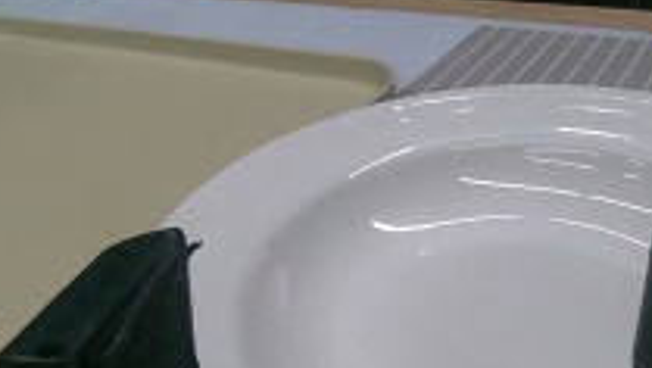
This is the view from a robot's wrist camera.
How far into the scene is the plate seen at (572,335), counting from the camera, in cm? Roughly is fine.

about 19 centimetres

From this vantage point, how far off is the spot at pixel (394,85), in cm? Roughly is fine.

about 34 centimetres

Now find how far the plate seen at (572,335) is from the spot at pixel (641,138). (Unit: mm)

about 80 millimetres

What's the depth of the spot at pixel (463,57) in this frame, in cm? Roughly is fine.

about 39 centimetres

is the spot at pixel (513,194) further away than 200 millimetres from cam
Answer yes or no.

yes

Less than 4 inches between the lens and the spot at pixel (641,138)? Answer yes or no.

no

